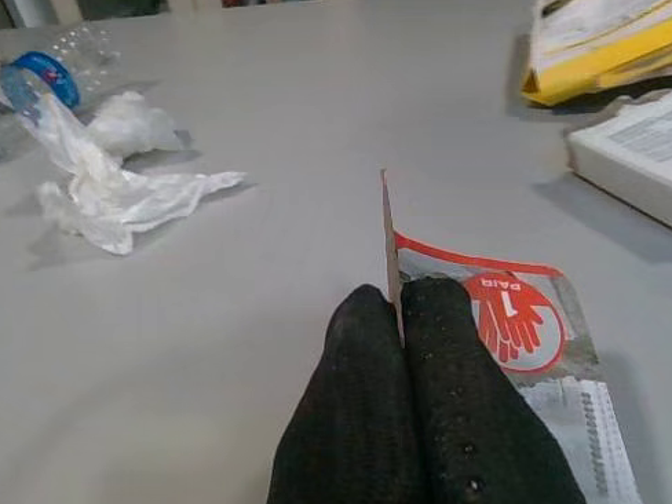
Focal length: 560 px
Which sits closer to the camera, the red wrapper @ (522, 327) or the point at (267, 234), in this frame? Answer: That's the red wrapper @ (522, 327).
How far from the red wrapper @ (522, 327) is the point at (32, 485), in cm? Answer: Around 14.5 centimeters.
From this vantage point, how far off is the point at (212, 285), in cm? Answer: Estimated at 22.9 centimeters.
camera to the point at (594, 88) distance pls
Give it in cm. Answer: Looks like 28.6 centimeters.
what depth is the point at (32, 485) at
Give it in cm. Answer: Maybe 16.2 centimeters.
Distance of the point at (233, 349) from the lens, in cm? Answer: I'd estimate 19.6 centimeters.
